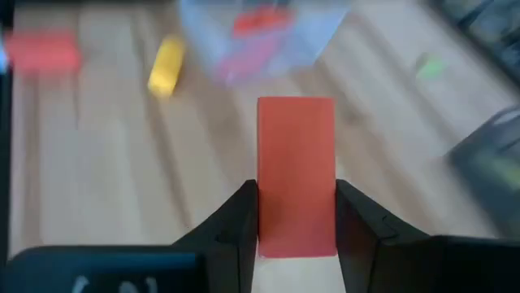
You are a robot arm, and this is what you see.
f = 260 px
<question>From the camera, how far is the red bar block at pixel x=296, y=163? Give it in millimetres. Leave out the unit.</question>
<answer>101</answer>
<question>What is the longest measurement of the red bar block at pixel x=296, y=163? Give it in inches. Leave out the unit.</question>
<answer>2.4</answer>
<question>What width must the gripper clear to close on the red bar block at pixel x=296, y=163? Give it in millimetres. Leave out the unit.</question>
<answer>29</answer>
